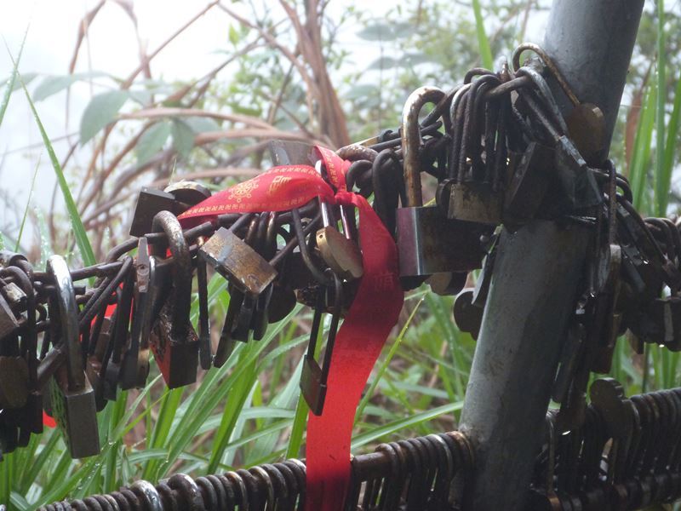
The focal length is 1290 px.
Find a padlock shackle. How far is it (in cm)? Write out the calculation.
Pixel: (67, 320)
Edges: (55, 254), (79, 388)
Size in pixels = sqrt((79 - 55)^2 + (388 - 254)^2) = 136 px
True size: about 5.6 cm
Distance = focal length * true size / size in pixels = 1290 * 5.6 / 136 = 53.1 cm
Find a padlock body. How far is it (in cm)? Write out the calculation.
Pixel: (75, 415)
Edges: (60, 367), (88, 455)
Size in pixels = sqrt((88 - 60)^2 + (455 - 367)^2) = 92 px
True size: about 3.8 cm
Distance = focal length * true size / size in pixels = 1290 * 3.8 / 92 = 53.3 cm
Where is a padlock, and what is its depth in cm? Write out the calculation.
Pixel: (72, 373)
Edges: (59, 255), (81, 456)
Size in pixels = sqrt((81 - 59)^2 + (456 - 255)^2) = 202 px
True size: about 8.3 cm
Distance = focal length * true size / size in pixels = 1290 * 8.3 / 202 = 53.0 cm
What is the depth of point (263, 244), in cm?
58.7
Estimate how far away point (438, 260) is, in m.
0.60
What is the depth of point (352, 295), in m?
0.61
